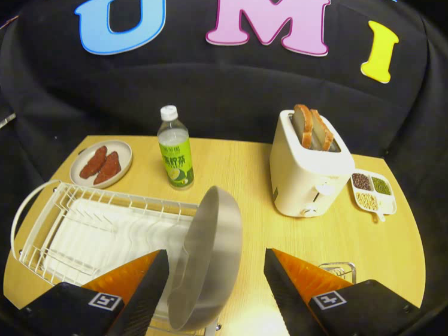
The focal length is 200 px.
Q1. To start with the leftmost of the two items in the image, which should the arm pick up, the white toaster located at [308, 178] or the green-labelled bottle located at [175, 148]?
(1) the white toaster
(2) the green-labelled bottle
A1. 2

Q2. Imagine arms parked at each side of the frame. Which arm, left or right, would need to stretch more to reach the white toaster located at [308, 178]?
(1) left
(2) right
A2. 1

